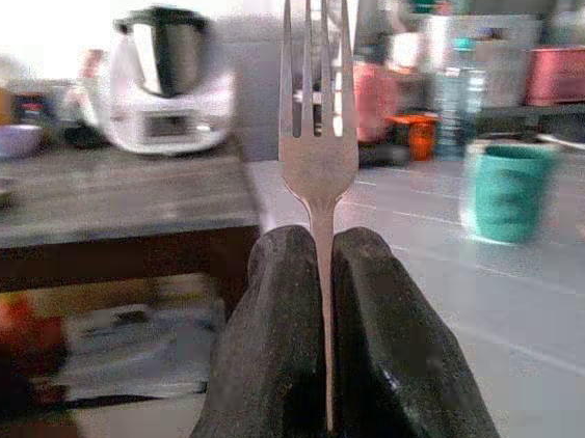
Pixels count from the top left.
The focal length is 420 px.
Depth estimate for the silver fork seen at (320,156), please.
Around 11.9cm

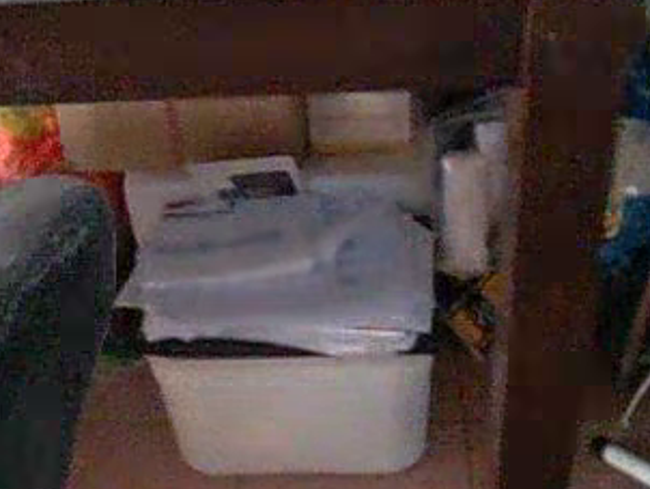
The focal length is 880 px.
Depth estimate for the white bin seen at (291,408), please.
Around 97.0cm

